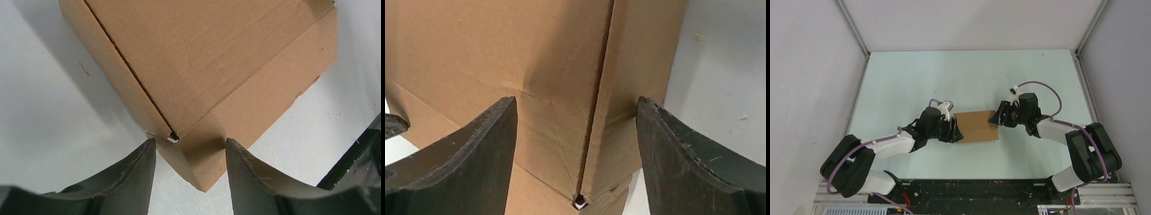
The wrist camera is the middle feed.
How far is the box at (498, 31) displaced sideways from the gripper fingers?
A. 35 millimetres to the left
B. 35 millimetres to the right
Answer: A.
If the hand keeps moving straight where it points, how far until the fingertips are level with the box at (498, 31)?
A. 78 millimetres
B. 36 millimetres
Answer: B.
